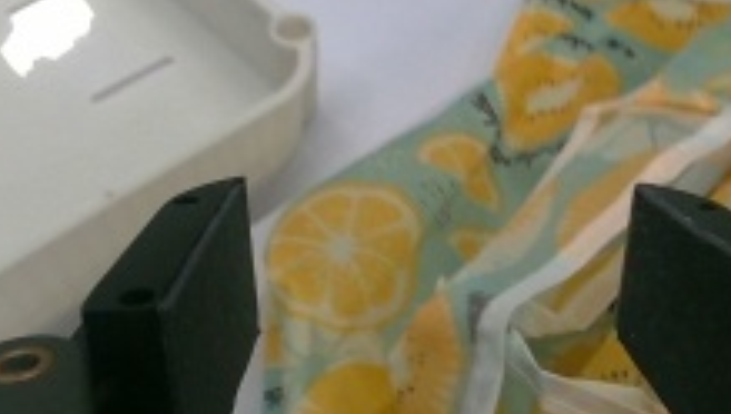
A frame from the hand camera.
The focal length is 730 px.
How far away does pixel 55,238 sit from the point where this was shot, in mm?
~200 millimetres
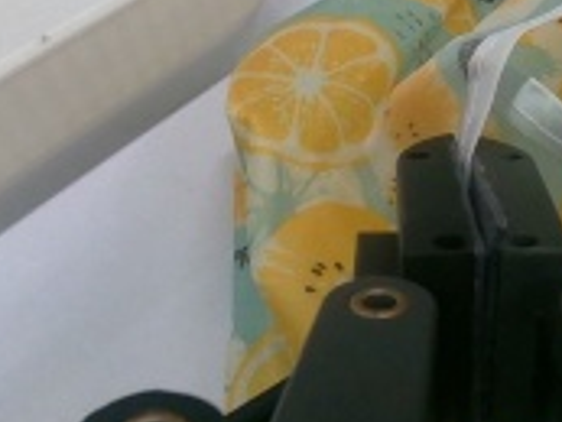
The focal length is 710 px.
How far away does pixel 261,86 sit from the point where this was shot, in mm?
~164 millimetres
